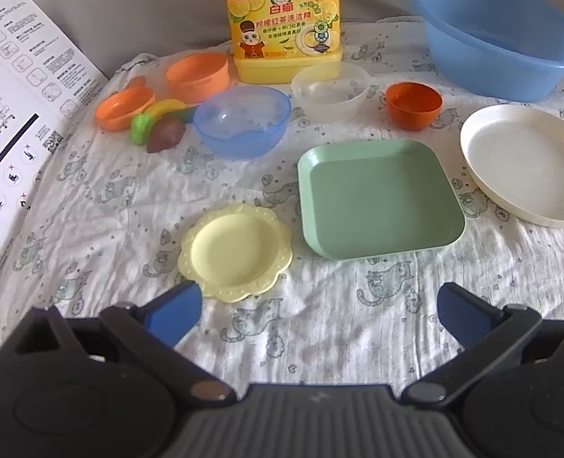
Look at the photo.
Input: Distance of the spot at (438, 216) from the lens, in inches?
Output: Around 12 in.
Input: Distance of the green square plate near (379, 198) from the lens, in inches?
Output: Around 13 in.
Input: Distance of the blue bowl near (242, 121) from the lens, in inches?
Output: Around 16 in.
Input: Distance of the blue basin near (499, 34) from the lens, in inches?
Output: Around 19 in.
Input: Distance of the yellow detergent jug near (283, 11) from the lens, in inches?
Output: Around 16 in.
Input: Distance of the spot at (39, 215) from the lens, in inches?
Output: Around 15 in.
